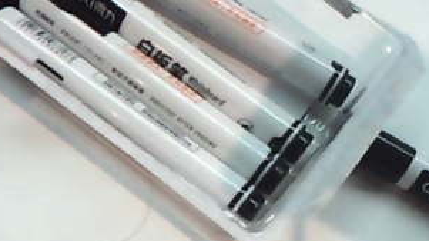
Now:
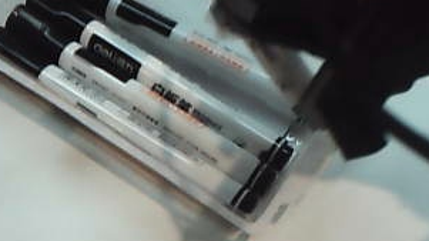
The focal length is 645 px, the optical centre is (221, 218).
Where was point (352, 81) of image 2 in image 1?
moved
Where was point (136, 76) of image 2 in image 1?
[118, 28]
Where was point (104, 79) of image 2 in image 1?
[77, 29]
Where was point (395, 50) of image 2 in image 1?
moved
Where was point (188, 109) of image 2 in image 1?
[183, 75]
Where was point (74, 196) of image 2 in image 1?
[32, 179]
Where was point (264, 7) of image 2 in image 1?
moved
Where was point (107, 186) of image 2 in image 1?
[75, 168]
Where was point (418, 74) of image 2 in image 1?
moved
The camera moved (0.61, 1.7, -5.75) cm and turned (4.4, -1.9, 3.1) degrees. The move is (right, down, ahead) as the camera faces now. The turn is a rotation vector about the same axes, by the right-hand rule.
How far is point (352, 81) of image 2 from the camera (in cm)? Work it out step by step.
Same point in image 1: it moved, so can't triangulate
Estimated depth ≈ 15.3 cm
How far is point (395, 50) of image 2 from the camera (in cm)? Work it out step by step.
Same point in image 1: it moved, so can't triangulate
Estimated depth ≈ 15.8 cm
